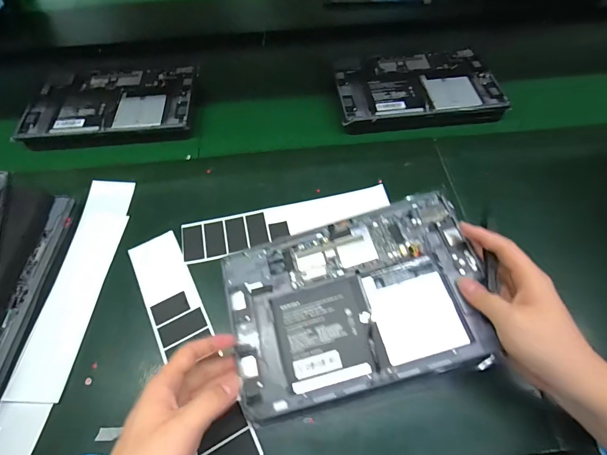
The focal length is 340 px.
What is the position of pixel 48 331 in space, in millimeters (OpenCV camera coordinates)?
(-299, 122, 395)

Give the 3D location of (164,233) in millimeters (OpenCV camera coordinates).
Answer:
(-175, 7, 424)

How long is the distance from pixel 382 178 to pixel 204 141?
275mm

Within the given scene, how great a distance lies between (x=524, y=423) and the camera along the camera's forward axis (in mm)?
321

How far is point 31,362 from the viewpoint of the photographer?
370 mm

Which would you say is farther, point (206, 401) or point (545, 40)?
point (545, 40)

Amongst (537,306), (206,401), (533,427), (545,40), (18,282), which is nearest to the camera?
(206,401)

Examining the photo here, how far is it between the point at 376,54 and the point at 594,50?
549mm

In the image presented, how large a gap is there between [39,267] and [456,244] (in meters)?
0.456

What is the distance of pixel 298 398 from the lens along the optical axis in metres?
0.309

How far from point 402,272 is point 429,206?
8.4cm

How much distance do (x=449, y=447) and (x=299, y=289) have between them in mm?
200

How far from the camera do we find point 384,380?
0.305m

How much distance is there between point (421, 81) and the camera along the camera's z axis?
54.2cm

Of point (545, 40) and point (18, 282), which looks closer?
point (18, 282)

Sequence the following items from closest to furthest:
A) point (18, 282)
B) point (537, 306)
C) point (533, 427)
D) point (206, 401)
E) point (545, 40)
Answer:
point (206, 401) < point (537, 306) < point (533, 427) < point (18, 282) < point (545, 40)

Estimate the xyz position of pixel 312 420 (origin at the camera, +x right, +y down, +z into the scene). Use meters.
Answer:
(0.009, 0.185, 0.323)

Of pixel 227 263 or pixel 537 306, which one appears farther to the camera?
pixel 227 263

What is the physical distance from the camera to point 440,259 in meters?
0.341

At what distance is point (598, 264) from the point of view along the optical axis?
1.542ft

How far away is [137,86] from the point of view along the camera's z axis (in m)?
0.560

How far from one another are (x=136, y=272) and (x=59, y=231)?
0.354 ft

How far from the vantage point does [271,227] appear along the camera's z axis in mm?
429
